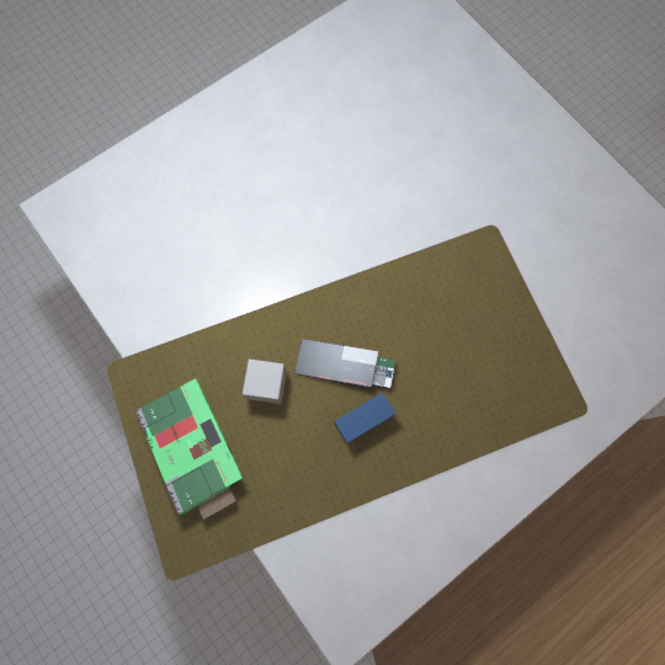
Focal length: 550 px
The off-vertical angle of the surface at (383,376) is 90 deg.
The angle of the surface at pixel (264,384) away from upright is 90 deg.
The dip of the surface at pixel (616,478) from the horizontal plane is 90 deg.
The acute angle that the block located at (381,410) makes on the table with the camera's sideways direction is 31 deg.
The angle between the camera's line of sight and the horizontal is 75 deg.
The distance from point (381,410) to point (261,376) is 19 cm.
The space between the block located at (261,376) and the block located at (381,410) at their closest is 9 cm.
